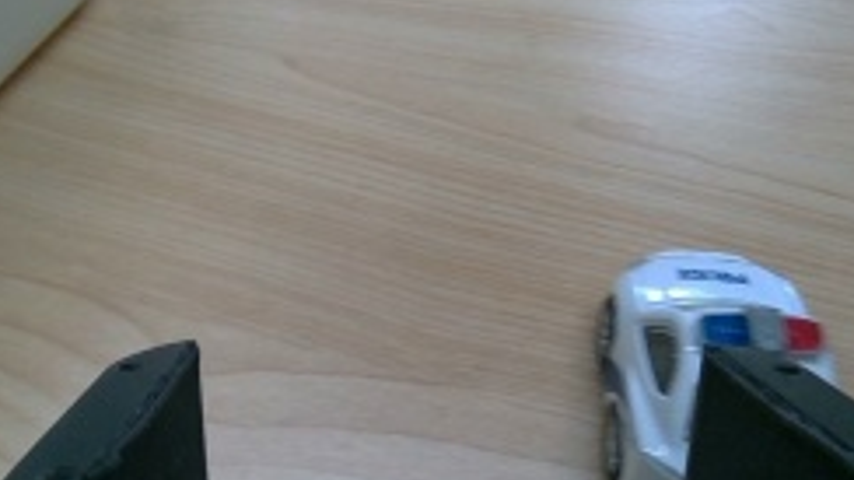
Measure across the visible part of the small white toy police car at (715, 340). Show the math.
True size ≈ 5.3 cm
Opposite edges: (606, 461), (775, 274)
Size in pixels = √((775 - 606)² + (461 - 274)²) = 252 px
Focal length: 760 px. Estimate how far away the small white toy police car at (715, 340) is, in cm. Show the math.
Distance from the camera = focal length × true size / size in pixels = 760 × 5.3 / 252 = 16.0 cm
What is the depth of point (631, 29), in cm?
23.5
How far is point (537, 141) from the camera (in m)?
0.211
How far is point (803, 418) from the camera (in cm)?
8.0
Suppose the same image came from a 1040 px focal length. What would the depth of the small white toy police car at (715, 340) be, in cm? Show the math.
Distance from the camera = focal length × true size / size in pixels = 1040 × 5.3 / 252 = 21.9 cm
